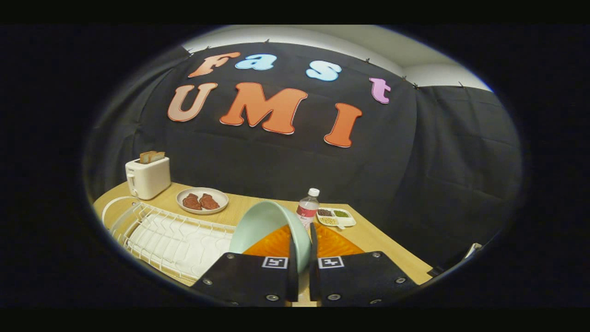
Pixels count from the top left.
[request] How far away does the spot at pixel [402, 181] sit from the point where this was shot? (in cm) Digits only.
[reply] 78.4
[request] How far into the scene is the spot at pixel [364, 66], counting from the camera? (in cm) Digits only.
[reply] 61.1
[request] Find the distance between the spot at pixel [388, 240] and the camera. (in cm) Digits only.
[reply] 45.6
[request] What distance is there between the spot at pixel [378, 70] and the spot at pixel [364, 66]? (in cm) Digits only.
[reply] 10.6
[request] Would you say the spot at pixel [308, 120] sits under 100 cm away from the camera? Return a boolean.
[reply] true
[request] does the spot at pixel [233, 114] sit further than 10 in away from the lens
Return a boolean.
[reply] true
